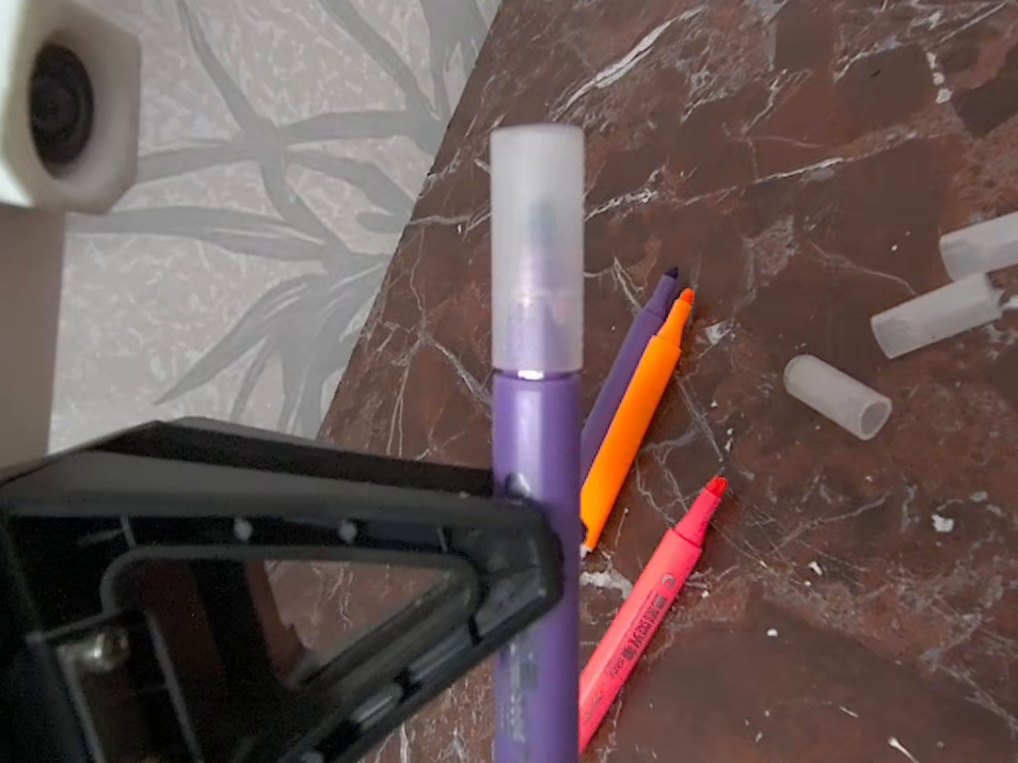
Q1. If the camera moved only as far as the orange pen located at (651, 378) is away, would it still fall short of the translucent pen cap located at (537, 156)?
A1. No

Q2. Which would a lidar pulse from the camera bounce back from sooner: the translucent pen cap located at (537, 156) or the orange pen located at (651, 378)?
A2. The translucent pen cap

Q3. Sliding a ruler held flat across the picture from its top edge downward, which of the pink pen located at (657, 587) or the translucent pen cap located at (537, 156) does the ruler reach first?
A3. The translucent pen cap

